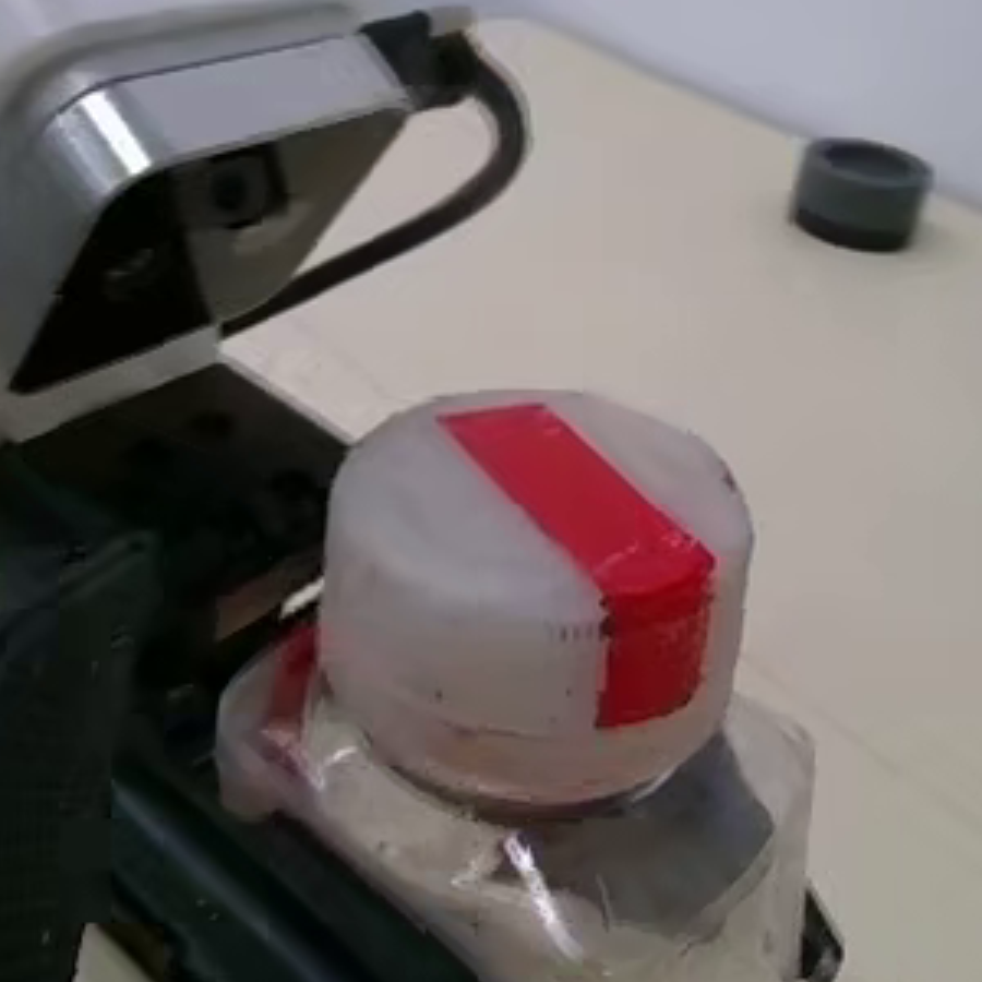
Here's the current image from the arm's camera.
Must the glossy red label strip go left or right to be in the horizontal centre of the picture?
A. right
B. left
B

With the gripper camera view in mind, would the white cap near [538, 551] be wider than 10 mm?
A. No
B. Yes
B

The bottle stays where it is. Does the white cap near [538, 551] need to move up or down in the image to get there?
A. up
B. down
B

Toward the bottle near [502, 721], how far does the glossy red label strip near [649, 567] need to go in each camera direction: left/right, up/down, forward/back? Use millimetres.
left 11 mm, down 12 mm, forward 1 mm

